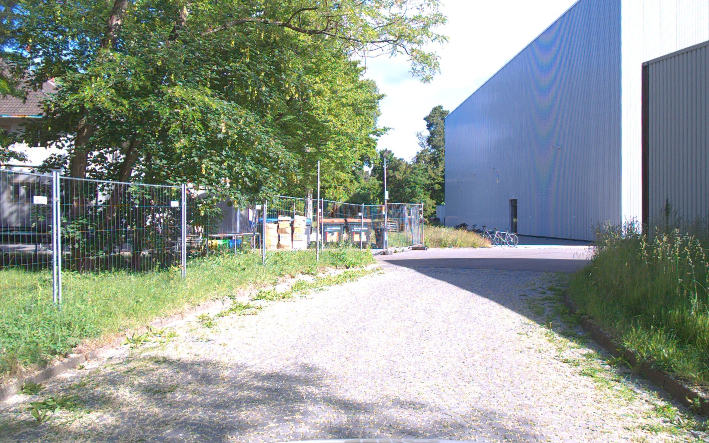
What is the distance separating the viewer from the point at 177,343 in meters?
7.18

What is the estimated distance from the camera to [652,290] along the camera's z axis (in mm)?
8169

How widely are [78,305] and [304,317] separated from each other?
3.10 m

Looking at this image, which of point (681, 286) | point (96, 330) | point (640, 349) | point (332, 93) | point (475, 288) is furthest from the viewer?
point (332, 93)

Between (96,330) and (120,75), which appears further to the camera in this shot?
(120,75)

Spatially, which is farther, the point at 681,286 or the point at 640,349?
the point at 681,286

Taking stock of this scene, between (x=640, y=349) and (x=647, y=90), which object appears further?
(x=647, y=90)

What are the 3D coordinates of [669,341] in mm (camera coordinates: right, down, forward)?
(3313, 1264, 6388)

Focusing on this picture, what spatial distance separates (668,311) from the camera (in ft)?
23.4

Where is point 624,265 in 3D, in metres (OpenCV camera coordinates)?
(4.15, 0.72, 9.37)

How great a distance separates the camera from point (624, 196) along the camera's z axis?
31.9m

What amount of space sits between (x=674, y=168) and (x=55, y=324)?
15080 millimetres

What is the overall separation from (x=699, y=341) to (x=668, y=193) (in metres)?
11.2

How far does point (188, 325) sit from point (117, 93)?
20.6 feet

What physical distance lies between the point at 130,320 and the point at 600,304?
6.64 meters

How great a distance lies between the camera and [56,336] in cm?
664

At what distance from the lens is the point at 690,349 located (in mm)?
6039

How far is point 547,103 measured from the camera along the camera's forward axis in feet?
141

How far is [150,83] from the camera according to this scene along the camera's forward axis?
40.9 feet

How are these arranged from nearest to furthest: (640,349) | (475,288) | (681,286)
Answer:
(640,349) → (681,286) → (475,288)

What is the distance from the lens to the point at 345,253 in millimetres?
17692

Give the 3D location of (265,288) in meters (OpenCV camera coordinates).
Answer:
(-1.91, 1.36, 11.97)

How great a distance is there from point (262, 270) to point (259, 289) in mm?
1228
